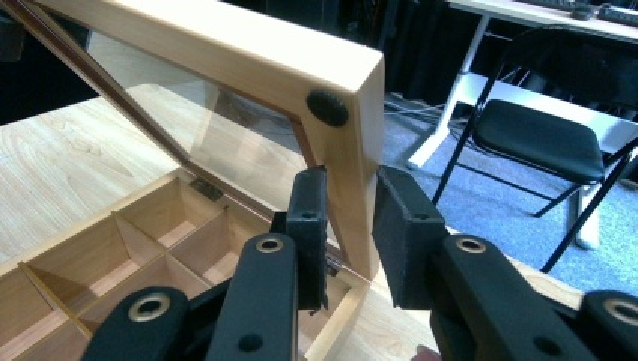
* **sensor-to-spot at 543,15 distance:** 105 cm.
* **distance camera to the spot at 142,194:** 31 cm.
* **extra depth of the spot at 438,149 over the spot at 95,203:** 135 cm.
* **distance camera to the spot at 411,57:** 199 cm.
* **range to the spot at 565,145:** 101 cm.
* **range to the spot at 500,36:** 152 cm.
